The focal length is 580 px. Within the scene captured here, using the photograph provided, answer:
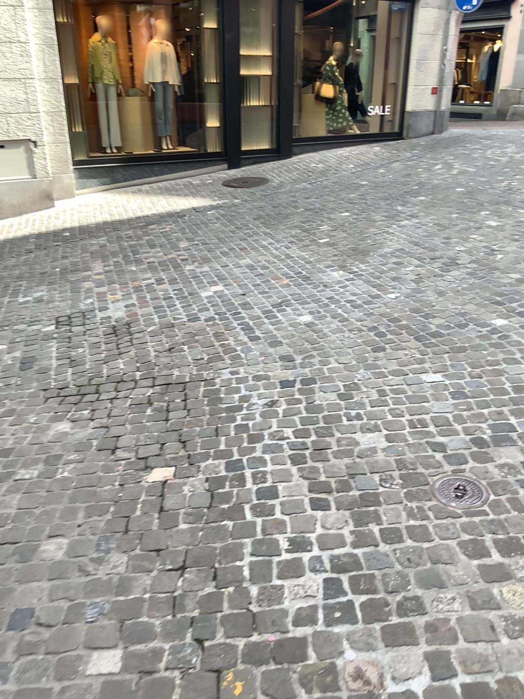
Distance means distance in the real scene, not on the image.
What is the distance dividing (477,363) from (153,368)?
187cm

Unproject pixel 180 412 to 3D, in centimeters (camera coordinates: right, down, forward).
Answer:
(-42, 36, 299)

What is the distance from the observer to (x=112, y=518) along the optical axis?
224cm

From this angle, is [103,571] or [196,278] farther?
[196,278]

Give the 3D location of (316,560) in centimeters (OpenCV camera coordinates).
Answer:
(19, 73, 196)

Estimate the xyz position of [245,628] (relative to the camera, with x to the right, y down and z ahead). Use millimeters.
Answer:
(-45, 849, 1722)

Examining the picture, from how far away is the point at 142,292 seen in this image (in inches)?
190

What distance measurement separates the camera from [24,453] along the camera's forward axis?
9.02 ft

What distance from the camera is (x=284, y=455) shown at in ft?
8.36

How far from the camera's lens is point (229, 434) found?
2754mm

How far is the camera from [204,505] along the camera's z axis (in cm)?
228

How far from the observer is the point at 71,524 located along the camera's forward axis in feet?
7.29

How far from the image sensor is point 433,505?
2148 millimetres

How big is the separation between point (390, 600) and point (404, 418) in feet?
3.58

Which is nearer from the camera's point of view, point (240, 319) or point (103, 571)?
point (103, 571)

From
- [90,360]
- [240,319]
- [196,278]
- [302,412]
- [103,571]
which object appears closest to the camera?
[103,571]

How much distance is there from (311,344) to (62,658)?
2306 mm

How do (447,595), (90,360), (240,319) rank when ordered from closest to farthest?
(447,595) < (90,360) < (240,319)

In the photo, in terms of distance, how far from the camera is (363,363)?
10.8 feet

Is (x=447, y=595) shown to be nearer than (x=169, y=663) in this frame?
No

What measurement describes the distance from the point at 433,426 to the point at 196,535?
1.20 m

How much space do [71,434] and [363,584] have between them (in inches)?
65.6

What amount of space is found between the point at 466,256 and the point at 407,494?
313 centimetres
